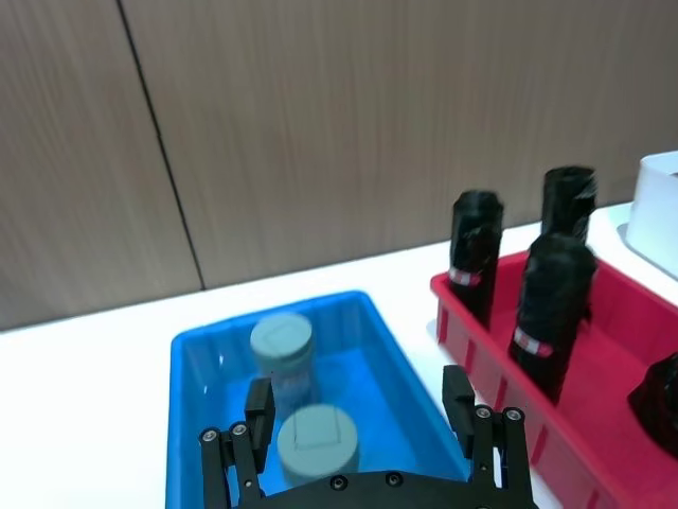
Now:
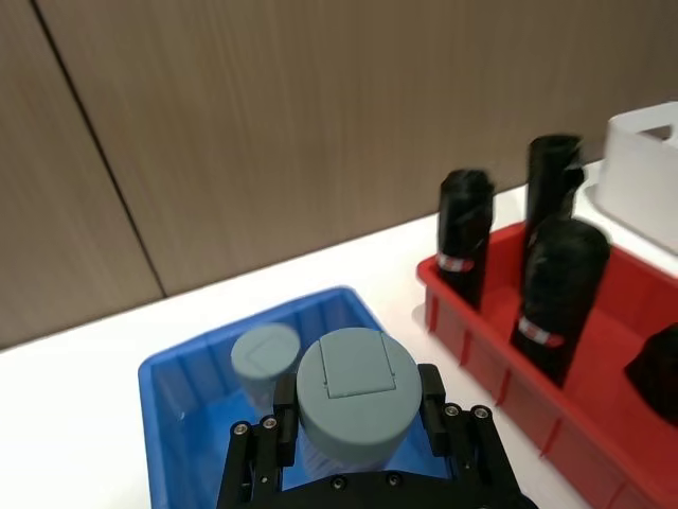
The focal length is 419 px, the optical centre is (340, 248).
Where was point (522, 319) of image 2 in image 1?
[517, 330]
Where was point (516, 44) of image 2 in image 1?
[549, 82]
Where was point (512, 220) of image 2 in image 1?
hidden
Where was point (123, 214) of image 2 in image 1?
[176, 210]
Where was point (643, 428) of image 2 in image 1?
[639, 455]
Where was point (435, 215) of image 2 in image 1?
hidden
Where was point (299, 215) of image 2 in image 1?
[331, 227]
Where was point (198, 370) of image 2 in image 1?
[223, 349]
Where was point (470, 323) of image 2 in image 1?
[474, 334]
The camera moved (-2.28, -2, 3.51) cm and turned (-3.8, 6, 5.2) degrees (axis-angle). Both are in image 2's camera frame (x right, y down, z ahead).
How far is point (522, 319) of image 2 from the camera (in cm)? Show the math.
Same point in image 1: (517, 330)
Lens distortion: small
Without the rotation = (517, 330) rotated by (3.8, -6, -5.2) degrees = (471, 285)
Shift in x = 471 - 522 = -51 px
Pixels from centre = 471 - 340 = 131 px
Depth = (focal length × move right - pixels from centre × move ahead) / shift = (419 × (-2.28) - 131 × 3.51) / (-51) = (-955.32 - 459.81) / (-51) = -1415.13 / (-51) = 27.7 cm
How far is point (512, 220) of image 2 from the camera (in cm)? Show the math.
Same point in image 1: hidden, so can't triangulate
Estimated depth ≈ 55.5 cm
